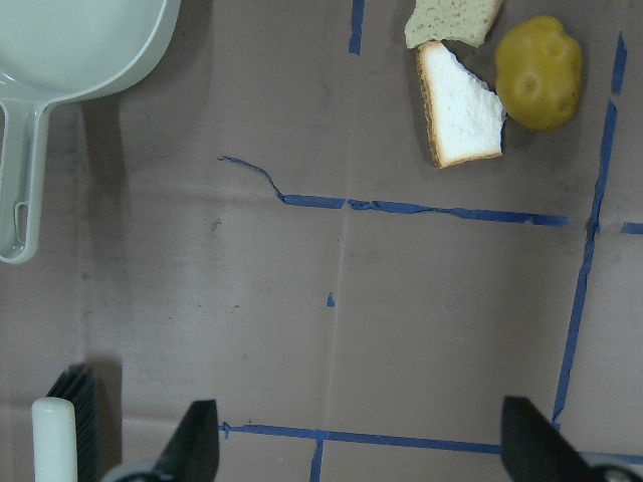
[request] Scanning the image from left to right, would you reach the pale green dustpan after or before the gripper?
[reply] Before.
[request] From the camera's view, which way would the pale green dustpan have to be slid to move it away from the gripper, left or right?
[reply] Left.
